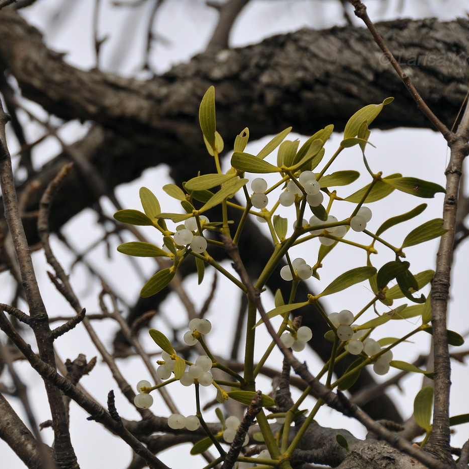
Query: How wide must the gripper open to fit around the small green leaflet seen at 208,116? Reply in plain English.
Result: Approximately 0.9cm.
